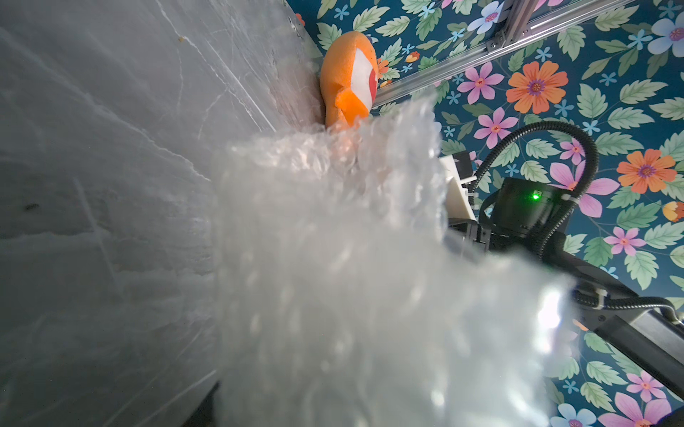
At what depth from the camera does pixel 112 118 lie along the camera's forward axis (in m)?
0.11

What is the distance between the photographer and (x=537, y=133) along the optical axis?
58.9 cm

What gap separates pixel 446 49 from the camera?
58.4 cm

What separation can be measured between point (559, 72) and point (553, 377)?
2.313 feet

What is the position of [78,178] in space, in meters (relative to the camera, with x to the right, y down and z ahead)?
(-0.102, -0.014, 0.097)

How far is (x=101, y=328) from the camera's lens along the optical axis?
9.4 cm

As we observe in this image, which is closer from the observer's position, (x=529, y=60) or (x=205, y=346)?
(x=205, y=346)

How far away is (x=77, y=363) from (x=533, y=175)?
0.80 meters

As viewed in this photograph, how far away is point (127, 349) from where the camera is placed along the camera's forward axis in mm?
100

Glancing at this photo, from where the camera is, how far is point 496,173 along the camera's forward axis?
62.8 cm

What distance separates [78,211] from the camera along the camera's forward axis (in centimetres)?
9.4

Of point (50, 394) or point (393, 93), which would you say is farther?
point (393, 93)

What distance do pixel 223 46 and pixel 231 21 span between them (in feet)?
0.12

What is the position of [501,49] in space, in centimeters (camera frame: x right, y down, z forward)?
(42.3, -38.3, 58.9)

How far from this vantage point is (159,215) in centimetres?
12.3

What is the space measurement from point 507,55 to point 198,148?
2.532 ft
